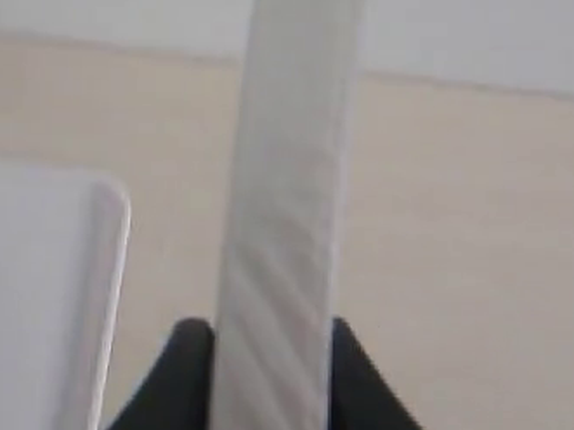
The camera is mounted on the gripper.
Answer this for the image: pixel <306, 163> closer to the camera than pixel <177, 149>? Answer yes or no. yes
How much further from the camera does pixel <117, 65> appear to be than pixel <335, 416>? 540 millimeters behind.
Find which of pixel <139, 186> and pixel <266, 304> lies farther from the camera. That's pixel <139, 186>.
Estimate the distance between the camera and pixel <82, 175>. It's roughly 586 millimeters from the lens.
How distant is pixel <117, 65> from pixel <82, 175>? 98 millimeters
